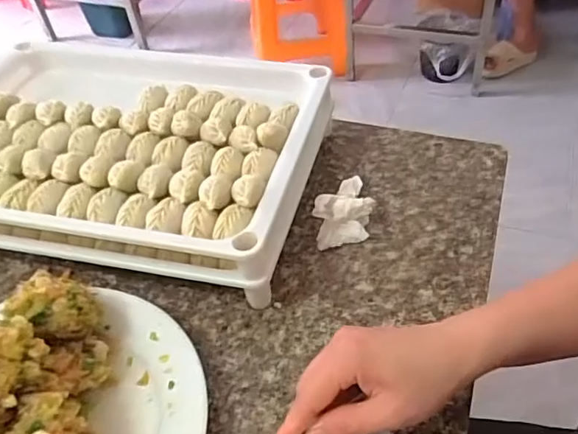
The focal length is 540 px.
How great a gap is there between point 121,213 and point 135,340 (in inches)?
4.02

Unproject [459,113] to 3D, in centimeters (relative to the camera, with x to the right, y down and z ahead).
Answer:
(59.1, -36.0, 180.6)

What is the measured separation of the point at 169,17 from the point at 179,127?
2.03 m

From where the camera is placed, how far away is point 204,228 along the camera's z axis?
0.43 m

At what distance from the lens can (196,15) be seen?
2436 millimetres

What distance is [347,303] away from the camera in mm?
458

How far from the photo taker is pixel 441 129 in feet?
6.06

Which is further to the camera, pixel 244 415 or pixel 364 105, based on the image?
pixel 364 105

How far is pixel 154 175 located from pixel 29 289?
127mm

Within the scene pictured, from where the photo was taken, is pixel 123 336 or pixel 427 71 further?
pixel 427 71

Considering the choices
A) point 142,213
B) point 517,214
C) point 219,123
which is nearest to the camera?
point 142,213

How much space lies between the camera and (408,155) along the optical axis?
0.58 m

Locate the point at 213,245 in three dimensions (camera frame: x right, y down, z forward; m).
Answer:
(-0.056, 0.022, 0.413)

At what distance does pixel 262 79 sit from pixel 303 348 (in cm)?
30.0

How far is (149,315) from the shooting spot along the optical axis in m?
0.44

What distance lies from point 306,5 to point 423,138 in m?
1.70

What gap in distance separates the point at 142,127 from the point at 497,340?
374 millimetres

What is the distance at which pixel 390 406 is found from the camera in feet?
1.04

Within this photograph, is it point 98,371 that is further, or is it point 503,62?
point 503,62

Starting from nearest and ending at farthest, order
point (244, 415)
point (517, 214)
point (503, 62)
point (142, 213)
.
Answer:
point (244, 415) < point (142, 213) < point (517, 214) < point (503, 62)

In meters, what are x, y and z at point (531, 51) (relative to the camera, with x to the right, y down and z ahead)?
(0.922, -0.630, 1.954)

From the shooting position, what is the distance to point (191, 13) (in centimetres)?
243.1

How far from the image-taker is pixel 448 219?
0.51 m
